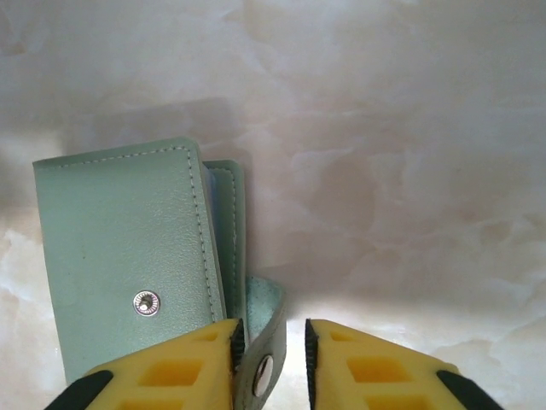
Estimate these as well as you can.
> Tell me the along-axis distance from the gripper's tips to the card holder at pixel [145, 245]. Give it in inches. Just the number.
0.9
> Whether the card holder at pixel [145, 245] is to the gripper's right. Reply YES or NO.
NO
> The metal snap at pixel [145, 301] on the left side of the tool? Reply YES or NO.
YES
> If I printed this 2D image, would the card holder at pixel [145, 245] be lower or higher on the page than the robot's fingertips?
higher
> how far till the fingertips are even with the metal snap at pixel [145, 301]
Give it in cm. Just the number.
1.8
